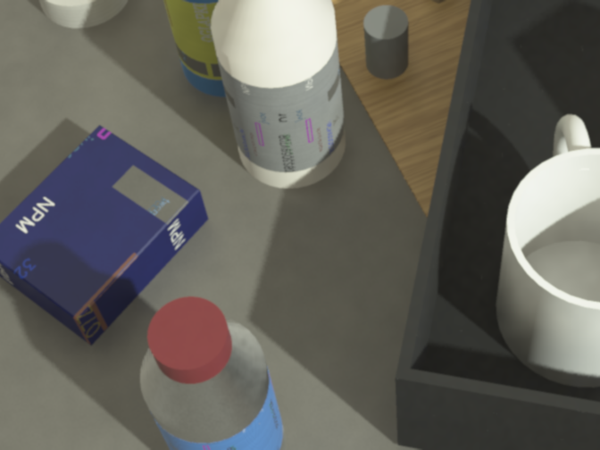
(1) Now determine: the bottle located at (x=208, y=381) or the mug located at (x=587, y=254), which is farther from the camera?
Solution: The mug
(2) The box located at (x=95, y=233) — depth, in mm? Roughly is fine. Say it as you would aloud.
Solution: Five hundred sixty millimetres
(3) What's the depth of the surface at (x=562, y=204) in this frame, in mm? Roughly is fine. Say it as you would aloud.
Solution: Five hundred thirty millimetres
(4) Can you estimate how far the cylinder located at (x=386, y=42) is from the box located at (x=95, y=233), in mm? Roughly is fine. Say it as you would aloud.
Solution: One hundred seventy-nine millimetres
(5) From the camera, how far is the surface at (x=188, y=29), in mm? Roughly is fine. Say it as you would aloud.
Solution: Five hundred ninety millimetres
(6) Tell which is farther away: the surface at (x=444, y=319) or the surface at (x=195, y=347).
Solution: The surface at (x=444, y=319)
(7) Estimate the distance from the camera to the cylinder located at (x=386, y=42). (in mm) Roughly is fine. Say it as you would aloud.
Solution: Six hundred one millimetres
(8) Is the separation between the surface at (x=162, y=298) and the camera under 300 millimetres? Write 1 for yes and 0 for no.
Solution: 0
